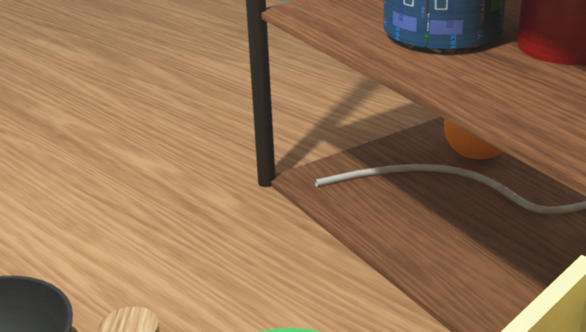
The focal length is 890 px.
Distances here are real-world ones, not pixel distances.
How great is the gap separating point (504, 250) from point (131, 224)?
30.6cm

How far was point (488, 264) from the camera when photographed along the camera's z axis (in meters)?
0.674

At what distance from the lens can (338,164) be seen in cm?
81.5

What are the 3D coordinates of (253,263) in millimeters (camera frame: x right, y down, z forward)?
(-31, 76, 695)

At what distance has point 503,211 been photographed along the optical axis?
736mm

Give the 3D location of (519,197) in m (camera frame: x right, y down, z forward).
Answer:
(0.189, 0.026, 0.743)

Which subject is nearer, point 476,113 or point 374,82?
point 476,113

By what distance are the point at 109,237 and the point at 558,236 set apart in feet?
1.186

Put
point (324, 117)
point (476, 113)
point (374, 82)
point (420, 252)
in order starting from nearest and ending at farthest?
point (476, 113), point (420, 252), point (324, 117), point (374, 82)

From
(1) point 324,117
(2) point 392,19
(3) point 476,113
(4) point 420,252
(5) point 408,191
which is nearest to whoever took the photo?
(3) point 476,113

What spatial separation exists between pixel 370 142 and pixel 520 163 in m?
0.140

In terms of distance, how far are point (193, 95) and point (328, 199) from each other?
0.269m

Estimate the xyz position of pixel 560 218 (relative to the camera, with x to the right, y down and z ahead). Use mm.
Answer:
(217, 43, 724)

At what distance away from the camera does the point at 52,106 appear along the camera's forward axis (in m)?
0.959

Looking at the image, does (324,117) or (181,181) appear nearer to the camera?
(181,181)

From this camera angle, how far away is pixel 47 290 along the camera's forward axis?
61.6 cm

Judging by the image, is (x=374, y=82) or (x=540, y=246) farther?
(x=374, y=82)

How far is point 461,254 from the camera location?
68.6 cm

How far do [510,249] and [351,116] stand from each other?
27.1 cm

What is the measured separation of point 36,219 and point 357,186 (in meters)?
0.278

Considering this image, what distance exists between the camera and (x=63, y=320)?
0.600 m

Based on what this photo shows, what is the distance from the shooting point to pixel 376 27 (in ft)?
2.224

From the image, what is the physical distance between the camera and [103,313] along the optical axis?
0.649 meters
